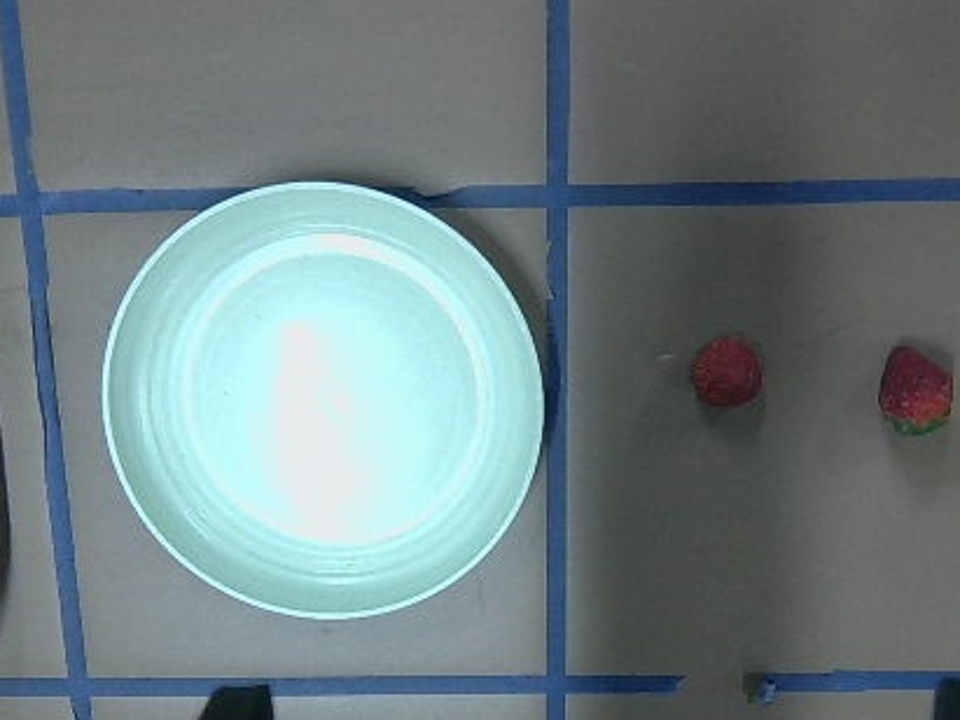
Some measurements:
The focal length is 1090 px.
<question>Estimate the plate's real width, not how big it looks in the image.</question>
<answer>It measures about 19.5 cm.</answer>
